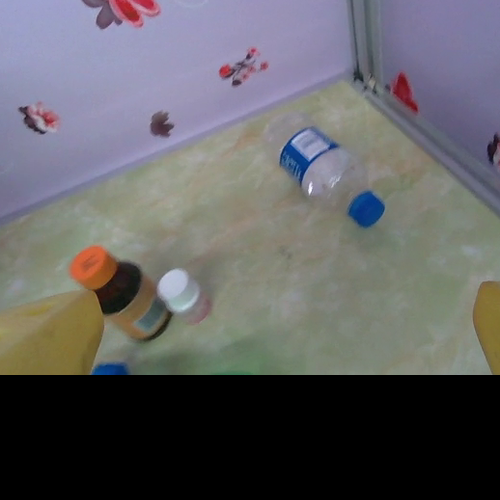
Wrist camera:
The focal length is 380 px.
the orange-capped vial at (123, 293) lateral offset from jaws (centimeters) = left 12.0
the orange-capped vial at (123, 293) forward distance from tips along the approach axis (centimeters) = 14.3
